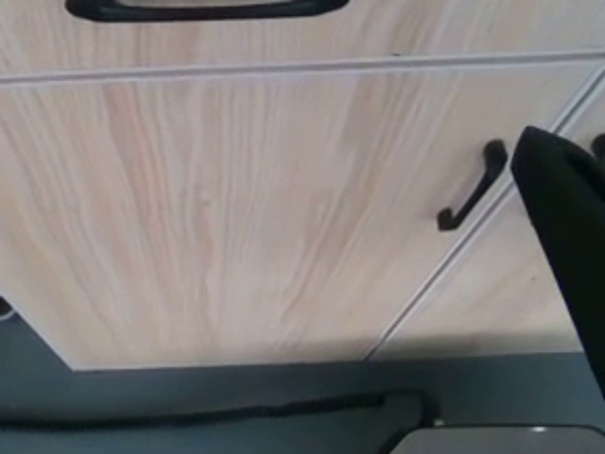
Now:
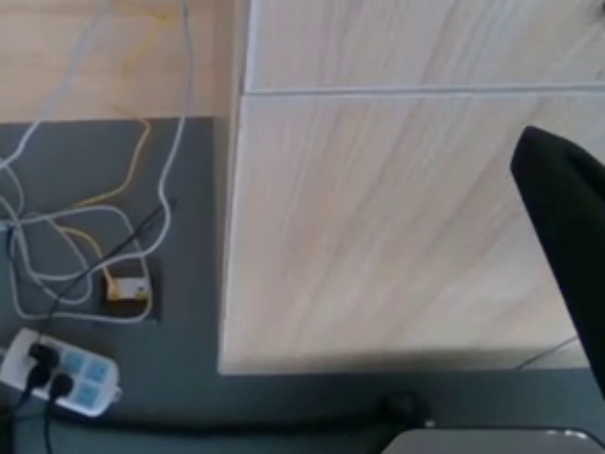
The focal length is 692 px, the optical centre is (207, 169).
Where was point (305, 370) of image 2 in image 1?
[155, 364]
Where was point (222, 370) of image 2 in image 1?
[70, 365]
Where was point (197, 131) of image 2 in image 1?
hidden
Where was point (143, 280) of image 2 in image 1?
hidden
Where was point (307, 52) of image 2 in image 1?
out of view
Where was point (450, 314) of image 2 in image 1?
[243, 305]
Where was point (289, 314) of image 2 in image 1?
[78, 307]
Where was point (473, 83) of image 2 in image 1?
[20, 73]
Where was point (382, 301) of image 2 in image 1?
[160, 293]
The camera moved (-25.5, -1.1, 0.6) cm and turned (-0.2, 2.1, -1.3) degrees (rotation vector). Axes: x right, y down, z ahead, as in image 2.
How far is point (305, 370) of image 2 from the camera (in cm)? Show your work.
Match in image 1: (155, 364)
Lens distortion: small
Corrected for the turn = (155, 364) rotated by (0.2, -2.1, 1.3) degrees = (125, 361)
Disparity in x = 125 − 305 = -180 px
Pixels from centre = 125 − 207 = -82 px
Depth = (focal length × move right − pixels from centre × move ahead) / disparity = (692 × (-25.5) − (-82) × 0.6) / (-180) = (-17646 − (-49.2)) / (-180) = -17596.8 / (-180) = 97.8 cm
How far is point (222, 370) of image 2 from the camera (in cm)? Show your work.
Match in image 1: (70, 365)
Lens distortion: small
Corrected for the turn = (70, 365) rotated by (0.2, -2.1, 1.3) degrees = (39, 361)
Disparity in x = 39 − 222 = -183 px
Pixels from centre = 39 − 207 = -168 px
Depth = (focal length × move right − pixels from centre × move ahead) / disparity = (692 × (-25.5) − (-168) × 0.6) / (-183) = (-17646 − (-100.8)) / (-183) = -17545.2 / (-183) = 95.9 cm
